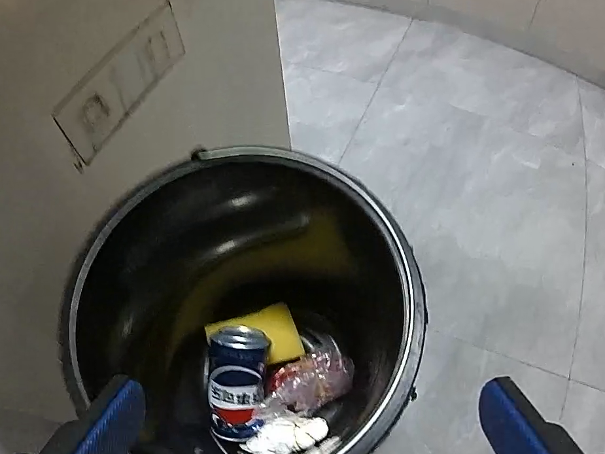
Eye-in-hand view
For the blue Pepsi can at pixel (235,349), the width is 5.6 centimeters.
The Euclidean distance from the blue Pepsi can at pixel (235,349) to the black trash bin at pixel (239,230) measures 11.8 centimeters.
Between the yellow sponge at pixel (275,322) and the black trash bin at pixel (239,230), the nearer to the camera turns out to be the black trash bin.
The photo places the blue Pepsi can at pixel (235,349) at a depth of 38.4 centimeters.
